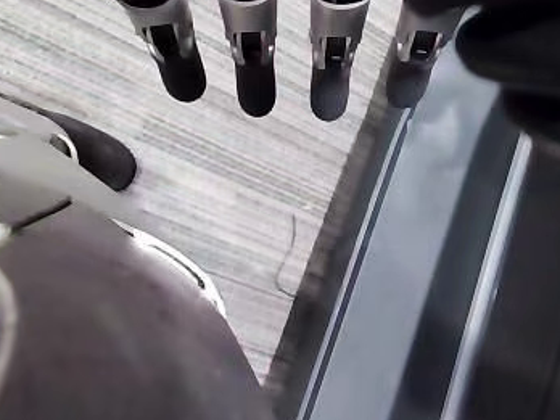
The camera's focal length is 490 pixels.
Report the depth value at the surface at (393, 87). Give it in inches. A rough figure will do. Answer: approximately 6 inches
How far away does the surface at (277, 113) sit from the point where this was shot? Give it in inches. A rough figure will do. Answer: approximately 25 inches
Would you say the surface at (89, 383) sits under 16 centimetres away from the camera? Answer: yes
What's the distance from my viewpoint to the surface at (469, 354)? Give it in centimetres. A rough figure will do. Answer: approximately 55 centimetres
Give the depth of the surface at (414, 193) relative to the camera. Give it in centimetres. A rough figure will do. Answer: approximately 54 centimetres
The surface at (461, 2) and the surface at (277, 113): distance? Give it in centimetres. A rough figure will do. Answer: approximately 58 centimetres
